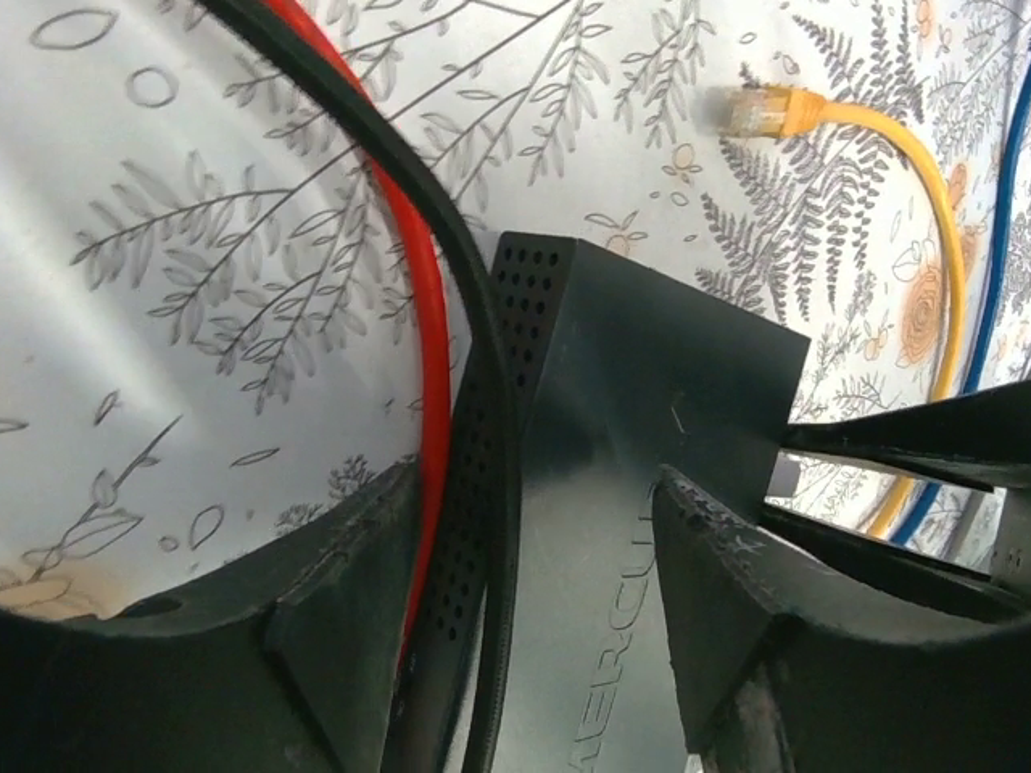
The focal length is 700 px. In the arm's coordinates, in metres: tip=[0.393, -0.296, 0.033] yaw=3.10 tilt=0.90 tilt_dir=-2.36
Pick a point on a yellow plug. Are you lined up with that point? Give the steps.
Yellow plug: at (774, 111)
Spot straight below the gripper: (532, 481)
Error right in the picture ≈ 0.099 m
Error up in the picture ≈ 0.085 m
Picture right, in the arm's axes = (cos(yaw), sin(yaw)) = (cos(3.10), sin(3.10)) = (-0.999, 0.042)
Picture up, in the arm's axes = (-sin(yaw), cos(yaw)) = (-0.042, -0.999)
Move = error right × picture right + error up × picture up = 0.099 × (-0.999, 0.042) + 0.085 × (-0.042, -0.999) = (-0.102, -0.081) m
New position = tip + move = (0.393, -0.296) + (-0.102, -0.081) = (0.291, -0.377) m
Length of the move = √((-0.102)² + (-0.081)²) = 0.130 m
Lined up (within 0.02 m)? 0.130 ≥ 0.02, so no
